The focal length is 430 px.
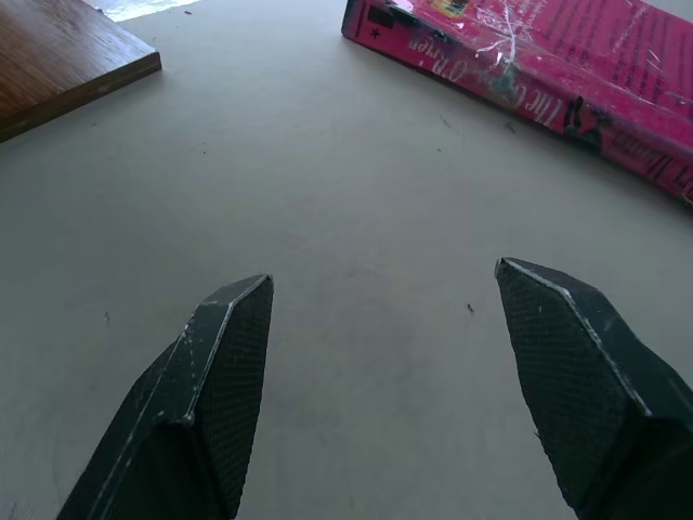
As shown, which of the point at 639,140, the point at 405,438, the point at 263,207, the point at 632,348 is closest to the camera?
the point at 632,348

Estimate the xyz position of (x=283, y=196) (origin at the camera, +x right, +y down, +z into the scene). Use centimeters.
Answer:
(-2.4, -2.5, 16.4)

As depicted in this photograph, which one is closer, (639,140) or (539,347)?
(539,347)

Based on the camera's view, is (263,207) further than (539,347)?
Yes

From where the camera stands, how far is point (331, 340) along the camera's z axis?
13.3 cm

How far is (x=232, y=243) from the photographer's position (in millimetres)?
146

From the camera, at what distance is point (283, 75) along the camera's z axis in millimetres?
210

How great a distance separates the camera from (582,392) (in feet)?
0.217

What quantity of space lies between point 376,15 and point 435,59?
0.130 feet

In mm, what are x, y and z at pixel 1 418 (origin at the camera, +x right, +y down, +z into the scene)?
(-81, 37, 99)

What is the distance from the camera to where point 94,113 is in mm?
168

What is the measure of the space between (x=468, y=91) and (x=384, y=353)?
170mm

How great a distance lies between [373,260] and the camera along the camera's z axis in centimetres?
15.7

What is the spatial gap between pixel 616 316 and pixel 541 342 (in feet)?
0.047

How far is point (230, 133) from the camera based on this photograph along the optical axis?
177mm

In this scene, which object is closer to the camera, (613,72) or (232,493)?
(232,493)

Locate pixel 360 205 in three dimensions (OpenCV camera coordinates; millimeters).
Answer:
(5, -23, 171)

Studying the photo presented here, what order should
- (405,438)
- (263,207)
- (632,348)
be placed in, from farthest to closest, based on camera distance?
(263,207) → (405,438) → (632,348)

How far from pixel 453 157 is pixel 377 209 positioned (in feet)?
0.188

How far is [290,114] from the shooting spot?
0.194m

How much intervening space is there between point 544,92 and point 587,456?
20.7 centimetres

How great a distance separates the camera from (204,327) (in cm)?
7.2
